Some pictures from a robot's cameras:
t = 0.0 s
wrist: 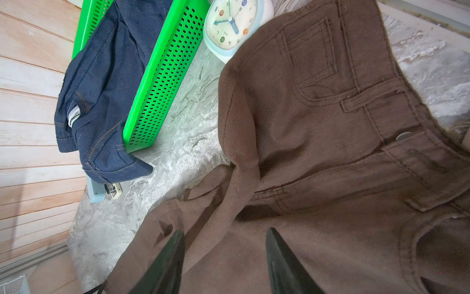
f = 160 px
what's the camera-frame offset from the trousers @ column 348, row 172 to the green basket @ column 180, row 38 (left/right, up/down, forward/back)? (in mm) left 206, then up 181, then forward 69
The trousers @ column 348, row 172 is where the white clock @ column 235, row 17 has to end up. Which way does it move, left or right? right
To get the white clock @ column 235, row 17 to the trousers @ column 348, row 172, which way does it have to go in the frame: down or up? down
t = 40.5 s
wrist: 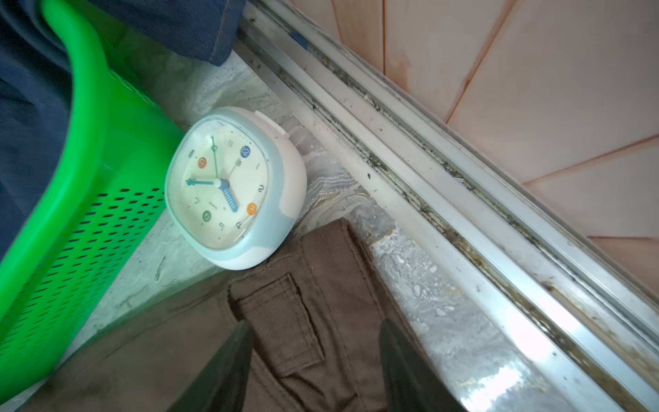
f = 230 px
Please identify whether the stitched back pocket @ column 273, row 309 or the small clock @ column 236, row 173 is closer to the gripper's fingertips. stitched back pocket
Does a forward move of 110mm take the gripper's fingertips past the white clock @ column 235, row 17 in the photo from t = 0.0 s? no
